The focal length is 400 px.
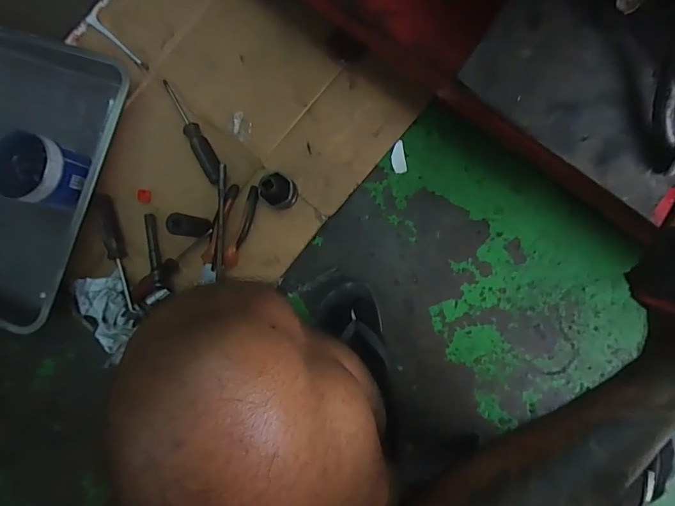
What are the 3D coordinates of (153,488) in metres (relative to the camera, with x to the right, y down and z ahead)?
(-0.080, 0.102, 0.172)

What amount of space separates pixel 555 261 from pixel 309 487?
52.4 cm

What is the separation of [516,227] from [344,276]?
0.876 ft

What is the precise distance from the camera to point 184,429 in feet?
0.540

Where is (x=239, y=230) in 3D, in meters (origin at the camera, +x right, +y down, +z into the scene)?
(-0.153, -0.034, 0.621)

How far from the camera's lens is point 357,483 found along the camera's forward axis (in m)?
0.228

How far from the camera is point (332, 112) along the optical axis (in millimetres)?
617

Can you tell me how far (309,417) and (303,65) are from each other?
560 millimetres

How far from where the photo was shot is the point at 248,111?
2.046ft

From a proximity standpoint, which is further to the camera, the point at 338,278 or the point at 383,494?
the point at 338,278

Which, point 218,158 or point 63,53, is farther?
point 63,53

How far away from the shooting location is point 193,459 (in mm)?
164

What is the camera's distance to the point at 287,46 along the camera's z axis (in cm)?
61.5

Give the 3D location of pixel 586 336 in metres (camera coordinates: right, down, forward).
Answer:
(0.361, 0.121, 0.577)

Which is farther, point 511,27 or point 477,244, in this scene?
point 477,244

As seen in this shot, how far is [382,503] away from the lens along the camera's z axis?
0.258 m

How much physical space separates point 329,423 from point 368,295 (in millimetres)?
397

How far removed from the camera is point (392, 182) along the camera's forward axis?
61.4cm

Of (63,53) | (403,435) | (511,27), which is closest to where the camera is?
(511,27)

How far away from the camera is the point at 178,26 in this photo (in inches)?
25.59

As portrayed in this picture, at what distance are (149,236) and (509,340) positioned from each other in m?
0.574

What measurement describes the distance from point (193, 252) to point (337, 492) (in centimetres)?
48.7

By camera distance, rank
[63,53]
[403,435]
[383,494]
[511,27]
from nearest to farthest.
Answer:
[383,494] < [511,27] < [403,435] < [63,53]
